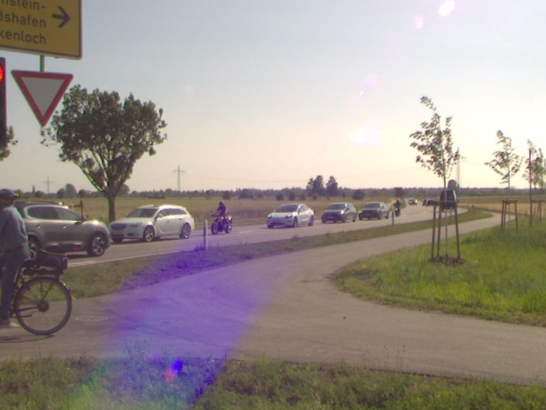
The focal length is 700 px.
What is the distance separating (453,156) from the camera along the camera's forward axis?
21207 millimetres

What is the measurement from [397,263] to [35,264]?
12.8m

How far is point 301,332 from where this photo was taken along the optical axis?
31.7 feet

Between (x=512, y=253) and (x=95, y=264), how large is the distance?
1481 cm

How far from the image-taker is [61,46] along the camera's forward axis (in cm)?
979

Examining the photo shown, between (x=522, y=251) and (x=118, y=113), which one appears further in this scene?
(x=118, y=113)

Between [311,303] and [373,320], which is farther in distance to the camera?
[311,303]

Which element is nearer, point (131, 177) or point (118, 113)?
point (118, 113)

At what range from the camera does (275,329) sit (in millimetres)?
9734

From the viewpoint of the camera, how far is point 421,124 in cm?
2158

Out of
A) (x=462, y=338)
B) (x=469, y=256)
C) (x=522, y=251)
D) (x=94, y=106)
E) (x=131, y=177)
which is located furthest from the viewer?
(x=131, y=177)

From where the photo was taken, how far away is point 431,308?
480 inches

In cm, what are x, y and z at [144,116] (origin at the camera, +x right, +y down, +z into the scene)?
(-913, -601, 4953)

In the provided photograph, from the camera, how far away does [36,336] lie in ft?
29.0

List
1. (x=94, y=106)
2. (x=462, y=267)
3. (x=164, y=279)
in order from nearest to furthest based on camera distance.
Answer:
(x=164, y=279), (x=462, y=267), (x=94, y=106)

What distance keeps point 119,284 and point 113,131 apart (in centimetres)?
3564

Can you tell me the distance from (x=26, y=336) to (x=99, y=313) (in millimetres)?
1915

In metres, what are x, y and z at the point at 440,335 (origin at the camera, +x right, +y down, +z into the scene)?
(2.28, 1.72, 9.64)

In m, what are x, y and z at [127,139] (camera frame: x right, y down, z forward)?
(-10.43, -4.50, 49.84)

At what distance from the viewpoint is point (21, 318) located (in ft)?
28.7

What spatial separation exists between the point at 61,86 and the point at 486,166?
27.2 meters

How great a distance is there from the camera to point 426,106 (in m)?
21.5

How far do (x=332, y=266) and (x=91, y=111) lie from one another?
32853 millimetres
